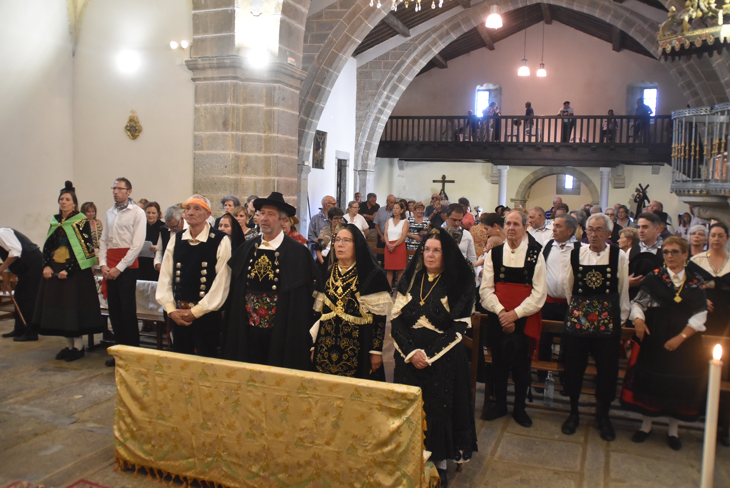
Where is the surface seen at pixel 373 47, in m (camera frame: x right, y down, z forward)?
(0.21, -4.69, 14.30)

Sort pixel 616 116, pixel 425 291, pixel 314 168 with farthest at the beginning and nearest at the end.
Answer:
pixel 616 116 > pixel 314 168 > pixel 425 291

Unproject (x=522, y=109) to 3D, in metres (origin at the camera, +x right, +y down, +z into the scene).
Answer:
(5.32, -4.54, 20.23)

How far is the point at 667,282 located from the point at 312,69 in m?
7.91

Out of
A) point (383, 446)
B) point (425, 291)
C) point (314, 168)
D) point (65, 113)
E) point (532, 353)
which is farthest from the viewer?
point (314, 168)

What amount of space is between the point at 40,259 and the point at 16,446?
2.91 m

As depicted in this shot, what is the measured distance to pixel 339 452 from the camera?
2828 mm

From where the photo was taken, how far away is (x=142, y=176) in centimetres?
773

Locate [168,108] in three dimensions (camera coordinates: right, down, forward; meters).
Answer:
(-2.44, -1.69, 7.48)

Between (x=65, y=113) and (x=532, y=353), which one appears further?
(x=65, y=113)

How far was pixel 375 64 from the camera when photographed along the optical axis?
14672 mm

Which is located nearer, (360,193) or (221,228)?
(221,228)

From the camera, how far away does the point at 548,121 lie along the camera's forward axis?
56.5 ft

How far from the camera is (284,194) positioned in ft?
24.5

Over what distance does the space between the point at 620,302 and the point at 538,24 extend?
1805 cm

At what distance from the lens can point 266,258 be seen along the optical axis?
3.62 meters

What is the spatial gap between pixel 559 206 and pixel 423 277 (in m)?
5.80

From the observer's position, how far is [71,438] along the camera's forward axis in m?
3.69

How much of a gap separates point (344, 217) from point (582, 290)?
3716 mm

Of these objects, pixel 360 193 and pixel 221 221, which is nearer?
pixel 221 221

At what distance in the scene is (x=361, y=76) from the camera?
14711 mm

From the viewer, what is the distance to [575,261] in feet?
13.1

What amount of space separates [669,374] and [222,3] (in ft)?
19.7
